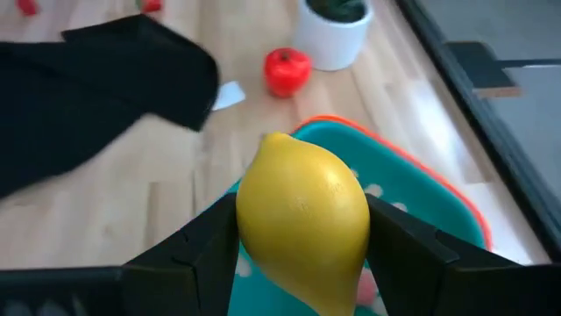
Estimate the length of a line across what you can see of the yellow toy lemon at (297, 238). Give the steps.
Physical size ≈ 4.8 cm
Opposite edges: (287, 291), (317, 146)
Size in the image = √((317 - 287)² + (291 - 146)²) = 148 px
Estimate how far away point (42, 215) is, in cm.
26.8
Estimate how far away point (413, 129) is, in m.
0.366
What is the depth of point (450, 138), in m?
0.365
